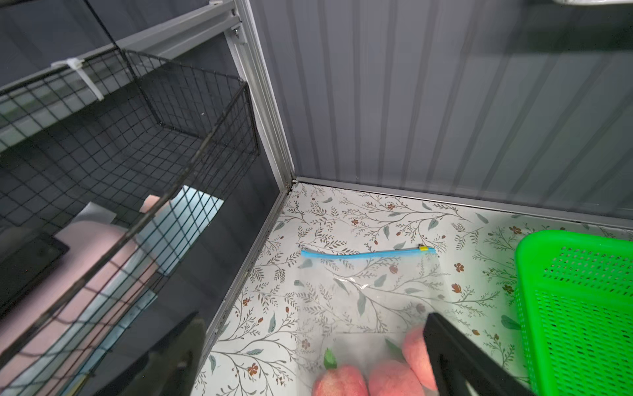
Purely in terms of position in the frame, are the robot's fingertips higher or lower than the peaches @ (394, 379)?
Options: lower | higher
higher
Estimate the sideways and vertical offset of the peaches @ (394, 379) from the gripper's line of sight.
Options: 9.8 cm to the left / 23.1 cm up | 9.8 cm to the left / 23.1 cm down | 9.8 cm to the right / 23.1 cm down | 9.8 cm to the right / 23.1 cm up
9.8 cm to the right / 23.1 cm down
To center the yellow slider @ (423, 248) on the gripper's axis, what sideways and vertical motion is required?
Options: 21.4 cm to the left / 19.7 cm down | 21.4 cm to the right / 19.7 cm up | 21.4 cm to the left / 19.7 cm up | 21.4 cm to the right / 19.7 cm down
21.4 cm to the right / 19.7 cm down
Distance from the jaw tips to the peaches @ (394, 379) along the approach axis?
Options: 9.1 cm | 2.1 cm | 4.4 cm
9.1 cm
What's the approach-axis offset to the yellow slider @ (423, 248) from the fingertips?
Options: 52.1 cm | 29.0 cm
29.0 cm
